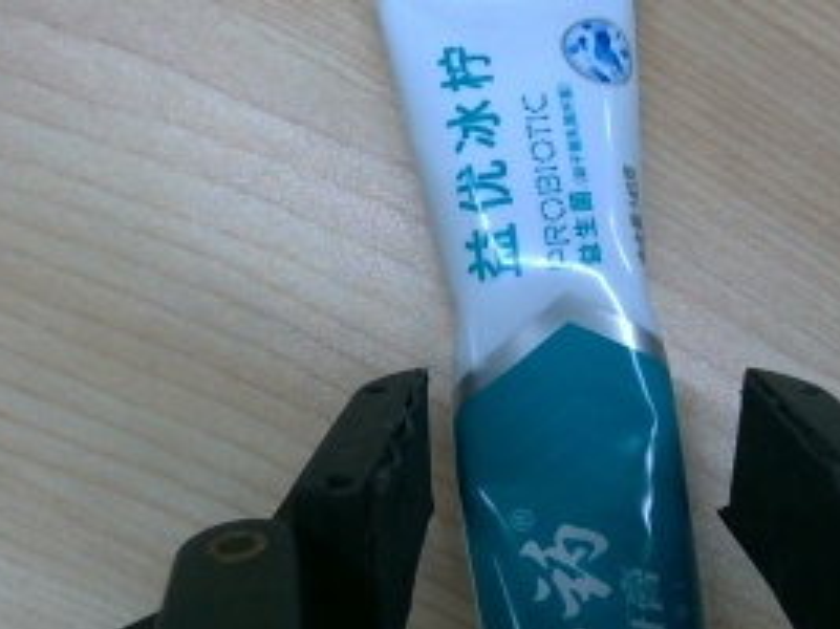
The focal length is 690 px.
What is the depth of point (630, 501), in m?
0.10
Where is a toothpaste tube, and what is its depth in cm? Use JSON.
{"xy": [511, 67], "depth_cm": 10.6}
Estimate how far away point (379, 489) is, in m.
0.07
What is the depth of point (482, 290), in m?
0.10
